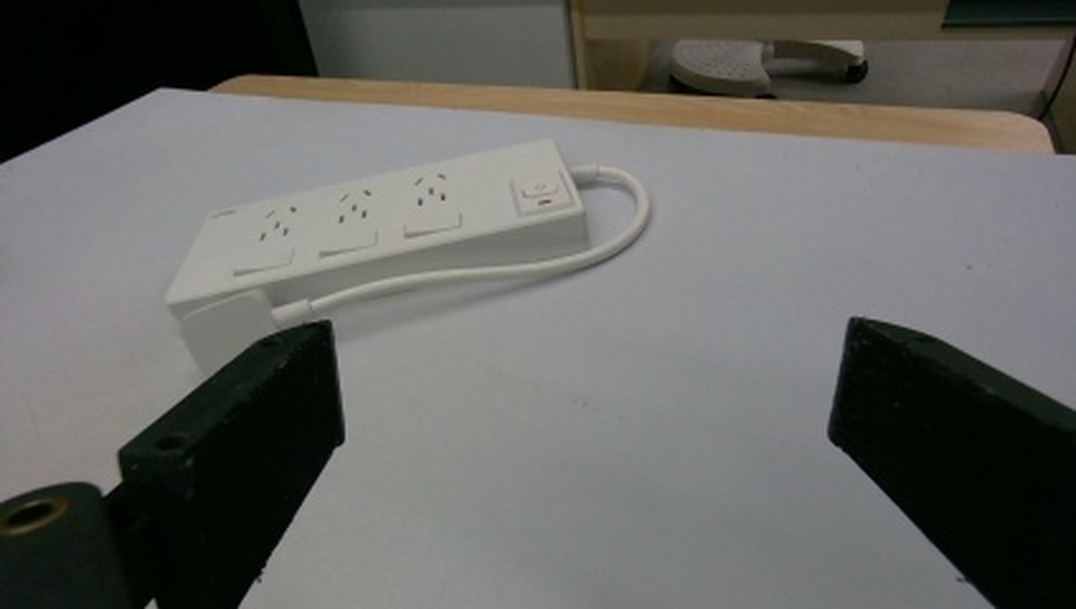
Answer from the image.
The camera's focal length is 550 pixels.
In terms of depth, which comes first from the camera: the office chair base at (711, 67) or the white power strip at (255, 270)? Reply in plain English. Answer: The white power strip is nearer the lens.
